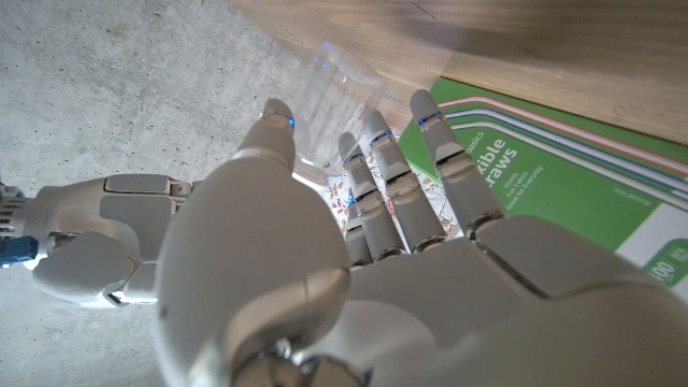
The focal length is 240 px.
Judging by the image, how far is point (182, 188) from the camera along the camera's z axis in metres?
0.236

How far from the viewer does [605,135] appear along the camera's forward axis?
139 millimetres

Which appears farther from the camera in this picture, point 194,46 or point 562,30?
point 194,46

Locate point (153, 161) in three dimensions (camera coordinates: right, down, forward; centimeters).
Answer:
(-49.5, -9.4, 63.9)

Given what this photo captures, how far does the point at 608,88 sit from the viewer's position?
11.9 centimetres

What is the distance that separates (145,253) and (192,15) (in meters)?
0.570

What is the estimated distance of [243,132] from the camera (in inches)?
28.62

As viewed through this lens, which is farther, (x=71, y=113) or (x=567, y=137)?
(x=71, y=113)

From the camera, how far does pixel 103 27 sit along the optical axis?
1.568 ft

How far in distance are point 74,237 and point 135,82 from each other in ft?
1.708

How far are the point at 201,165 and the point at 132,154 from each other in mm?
156

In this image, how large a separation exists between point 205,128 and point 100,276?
59.6 centimetres

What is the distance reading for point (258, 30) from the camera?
618 mm

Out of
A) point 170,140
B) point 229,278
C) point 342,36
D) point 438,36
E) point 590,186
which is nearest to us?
point 229,278

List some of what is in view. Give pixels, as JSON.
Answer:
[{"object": "clear bottle", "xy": [327, 108]}]

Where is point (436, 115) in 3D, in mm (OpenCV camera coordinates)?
(52, -41, 127)

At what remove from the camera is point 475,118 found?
0.626 feet

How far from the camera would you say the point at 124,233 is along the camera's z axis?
196 mm
